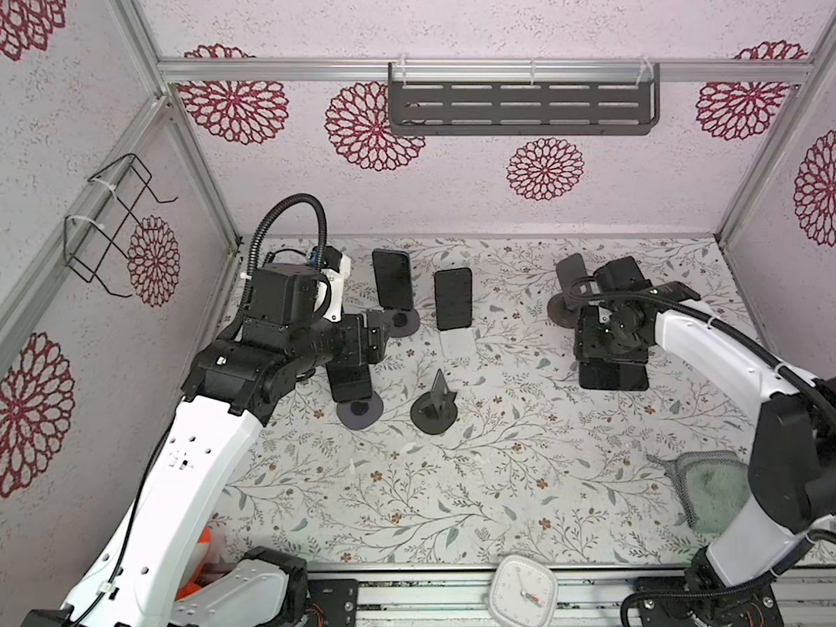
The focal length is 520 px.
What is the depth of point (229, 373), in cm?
47.9
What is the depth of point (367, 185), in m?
1.17
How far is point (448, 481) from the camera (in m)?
0.88
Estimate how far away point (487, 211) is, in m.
1.24
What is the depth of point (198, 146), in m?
1.07
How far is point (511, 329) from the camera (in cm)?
107.7
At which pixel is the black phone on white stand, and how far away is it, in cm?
(455, 283), 95.2 cm
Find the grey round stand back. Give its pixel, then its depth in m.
(395, 322), 1.065 m
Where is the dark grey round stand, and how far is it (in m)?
(435, 410), 0.880 m
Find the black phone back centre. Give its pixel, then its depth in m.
(394, 283), 0.996 m
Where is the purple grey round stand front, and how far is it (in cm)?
(363, 412), 95.6 cm
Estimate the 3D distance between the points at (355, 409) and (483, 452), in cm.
24.4
